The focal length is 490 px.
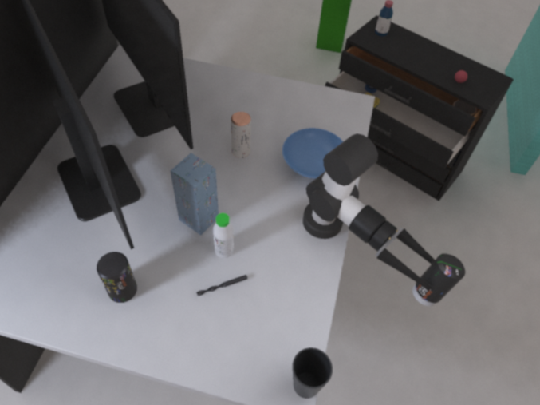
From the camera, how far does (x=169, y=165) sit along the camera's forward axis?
53.04 inches

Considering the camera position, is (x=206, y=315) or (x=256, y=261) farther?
(x=256, y=261)

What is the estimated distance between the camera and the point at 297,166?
1360 millimetres

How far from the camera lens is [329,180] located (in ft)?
3.51

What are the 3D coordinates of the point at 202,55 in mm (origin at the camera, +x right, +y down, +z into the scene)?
(-364, -799, 2645)

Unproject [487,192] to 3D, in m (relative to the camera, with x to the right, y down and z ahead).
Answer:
(0.956, -0.043, 2.175)

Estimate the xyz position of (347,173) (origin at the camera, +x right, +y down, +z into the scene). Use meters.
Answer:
(0.156, -0.058, 0.991)

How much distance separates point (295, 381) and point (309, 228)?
392 millimetres

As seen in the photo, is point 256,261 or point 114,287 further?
point 256,261

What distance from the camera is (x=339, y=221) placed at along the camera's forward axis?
48.14 inches

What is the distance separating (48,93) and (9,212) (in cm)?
34.8

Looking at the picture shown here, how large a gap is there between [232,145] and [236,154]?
2.9 cm

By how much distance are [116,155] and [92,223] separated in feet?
0.72

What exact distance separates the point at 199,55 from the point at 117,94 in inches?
49.13

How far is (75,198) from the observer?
4.119ft

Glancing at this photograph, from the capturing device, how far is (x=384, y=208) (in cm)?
209.8

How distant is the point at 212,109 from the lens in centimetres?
148.4

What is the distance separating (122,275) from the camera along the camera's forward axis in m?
1.02

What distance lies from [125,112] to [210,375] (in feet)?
2.68

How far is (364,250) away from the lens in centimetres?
197.2
